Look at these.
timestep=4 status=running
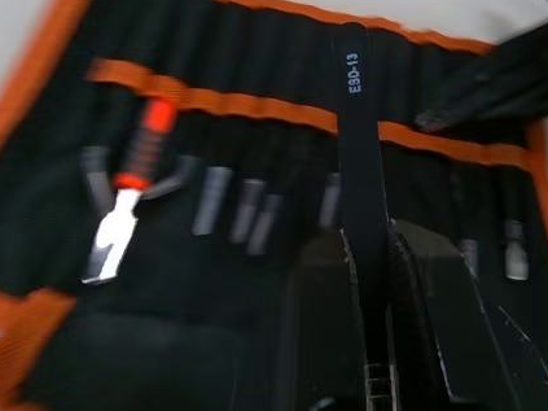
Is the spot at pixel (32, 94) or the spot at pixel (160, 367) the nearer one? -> the spot at pixel (160, 367)
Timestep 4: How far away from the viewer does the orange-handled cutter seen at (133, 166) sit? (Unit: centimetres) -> 18.4 cm
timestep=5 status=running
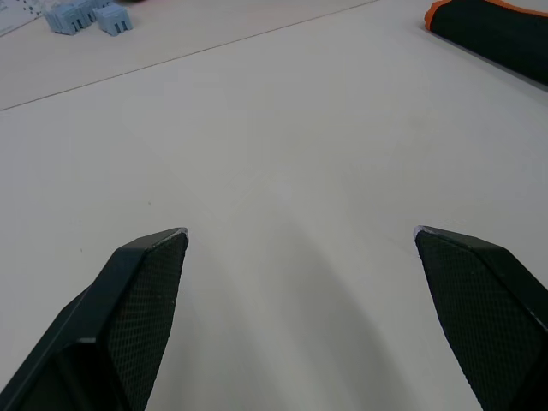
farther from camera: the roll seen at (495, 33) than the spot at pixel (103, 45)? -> no
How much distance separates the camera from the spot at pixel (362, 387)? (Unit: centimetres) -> 11.4 cm
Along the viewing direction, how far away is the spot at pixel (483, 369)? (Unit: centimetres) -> 7.0 cm
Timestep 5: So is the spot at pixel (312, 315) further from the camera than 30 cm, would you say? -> no
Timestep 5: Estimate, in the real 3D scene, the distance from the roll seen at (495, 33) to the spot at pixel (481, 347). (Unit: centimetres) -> 27.3 cm
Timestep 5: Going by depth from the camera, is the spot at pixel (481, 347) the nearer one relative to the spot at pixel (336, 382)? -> yes
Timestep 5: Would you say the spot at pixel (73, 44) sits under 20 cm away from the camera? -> no
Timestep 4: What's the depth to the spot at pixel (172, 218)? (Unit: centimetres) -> 17.9 cm
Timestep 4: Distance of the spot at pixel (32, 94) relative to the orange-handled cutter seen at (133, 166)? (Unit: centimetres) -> 4.6 cm
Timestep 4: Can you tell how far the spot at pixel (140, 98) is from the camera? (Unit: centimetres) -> 19.8 cm
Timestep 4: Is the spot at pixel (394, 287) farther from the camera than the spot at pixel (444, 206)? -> no
